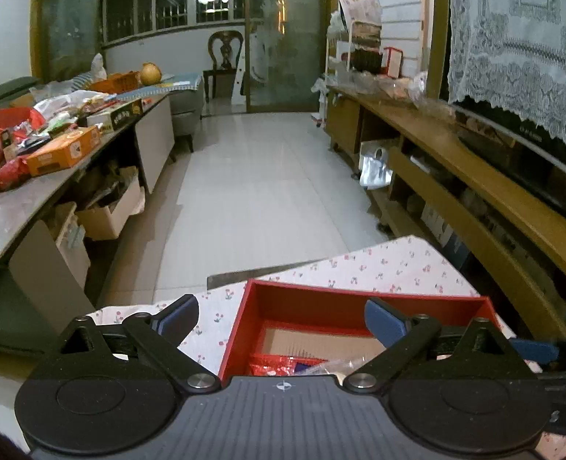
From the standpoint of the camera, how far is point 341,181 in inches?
48.77

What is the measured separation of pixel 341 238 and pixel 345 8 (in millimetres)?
1308

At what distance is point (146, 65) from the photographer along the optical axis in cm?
133.8

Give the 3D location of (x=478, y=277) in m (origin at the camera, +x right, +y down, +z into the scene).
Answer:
(0.483, 0.114, 0.545)

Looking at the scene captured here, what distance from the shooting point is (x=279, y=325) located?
1.009 feet

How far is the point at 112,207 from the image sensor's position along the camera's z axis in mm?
652

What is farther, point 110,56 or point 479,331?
point 110,56

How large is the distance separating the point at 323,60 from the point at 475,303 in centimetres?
259.3

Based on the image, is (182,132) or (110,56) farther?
(110,56)

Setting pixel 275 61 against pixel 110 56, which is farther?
pixel 110 56

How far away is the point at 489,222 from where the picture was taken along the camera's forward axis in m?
0.438

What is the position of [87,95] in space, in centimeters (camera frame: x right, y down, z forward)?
(-79.2, -55.3, 80.4)

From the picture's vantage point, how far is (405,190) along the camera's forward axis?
80.6cm

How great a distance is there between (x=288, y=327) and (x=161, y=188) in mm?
1069

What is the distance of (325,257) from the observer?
837 mm

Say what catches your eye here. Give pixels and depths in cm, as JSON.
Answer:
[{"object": "orange box", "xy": [65, 151], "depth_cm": 39.1}, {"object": "long side table", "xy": [65, 173], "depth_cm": 39.1}, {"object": "wooden TV bench", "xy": [467, 181], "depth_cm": 42.8}]

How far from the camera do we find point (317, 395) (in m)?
0.054

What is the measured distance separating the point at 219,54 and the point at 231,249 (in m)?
3.137
